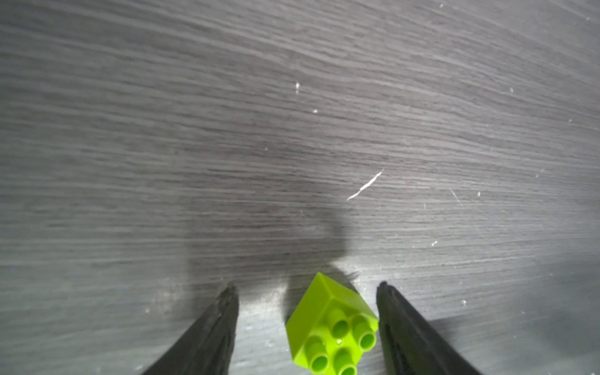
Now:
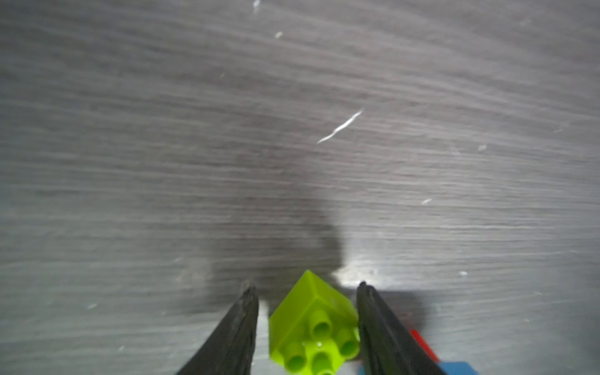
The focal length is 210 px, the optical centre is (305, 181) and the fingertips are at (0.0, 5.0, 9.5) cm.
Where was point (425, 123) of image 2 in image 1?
[434, 178]
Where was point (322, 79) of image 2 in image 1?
[350, 147]
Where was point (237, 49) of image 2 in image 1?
[279, 125]
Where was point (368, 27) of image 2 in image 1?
[388, 102]
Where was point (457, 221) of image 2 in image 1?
[459, 258]
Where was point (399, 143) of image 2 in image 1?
[412, 196]
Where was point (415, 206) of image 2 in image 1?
[425, 248]
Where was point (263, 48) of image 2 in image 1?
[302, 123]
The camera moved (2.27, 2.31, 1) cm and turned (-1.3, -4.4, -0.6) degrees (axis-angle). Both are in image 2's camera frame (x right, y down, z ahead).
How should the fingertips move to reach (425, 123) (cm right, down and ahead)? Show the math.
Match in image 1: (434, 178)
Lens distortion: small
With the camera's turn undone = (434, 178) rotated by (1.3, 4.4, 0.6) degrees = (457, 174)
Disparity in y = 174 - 123 = 51 px
Pixels from centre = 174 - 181 = -7 px
Depth = (focal length · move down - pixels from centre · move ahead) / disparity = (210 · 2.31 - (-7) · 1) / 51 = (485.1 - (-7)) / 51 = 492.1 / 51 = 9.6 cm
Right of the camera ≈ 5.5 cm
Down from the camera ≈ -2.5 cm
From the fingertips = (right, down, depth) - fingertips = (5.5, -2.5, 9.6) - (0.0, 5.0, 9.5) = (5.5, -7.5, 0.1) cm
Between the fingers? no
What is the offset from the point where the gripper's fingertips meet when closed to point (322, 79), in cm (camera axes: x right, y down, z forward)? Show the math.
Match in image 1: (350, 147)
Lens distortion: small
With the camera's turn undone = (350, 147) rotated by (1.3, 4.4, 0.6) degrees = (368, 142)
Disparity in y = 142 - 79 = 63 px
Pixels from centre = 142 - 181 = -39 px
Depth = (focal length · move down - pixels from centre · move ahead) / disparity = (210 · 2.31 - (-39) · 1) / 63 = (485.1 - (-39)) / 63 = 524.1 / 63 = 8.3 cm
Right of the camera ≈ 0.7 cm
Down from the camera ≈ -3.8 cm
From the fingertips = (right, down, depth) - fingertips = (0.7, -3.8, 8.3) - (0.0, 5.0, 9.5) = (0.7, -8.8, -1.2) cm
Between the fingers? no
